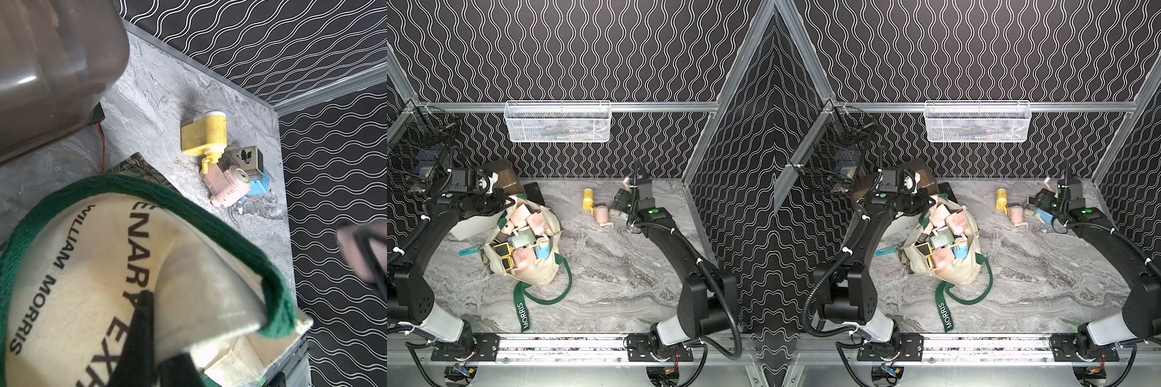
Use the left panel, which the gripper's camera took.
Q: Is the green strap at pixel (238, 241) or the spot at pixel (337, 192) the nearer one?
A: green strap at pixel (238, 241)
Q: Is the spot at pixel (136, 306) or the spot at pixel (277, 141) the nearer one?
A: spot at pixel (136, 306)
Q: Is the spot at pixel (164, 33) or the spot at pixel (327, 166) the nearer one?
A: spot at pixel (164, 33)
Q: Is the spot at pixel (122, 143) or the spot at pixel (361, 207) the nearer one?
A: spot at pixel (122, 143)
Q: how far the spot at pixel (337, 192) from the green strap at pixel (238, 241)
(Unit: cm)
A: 76.2
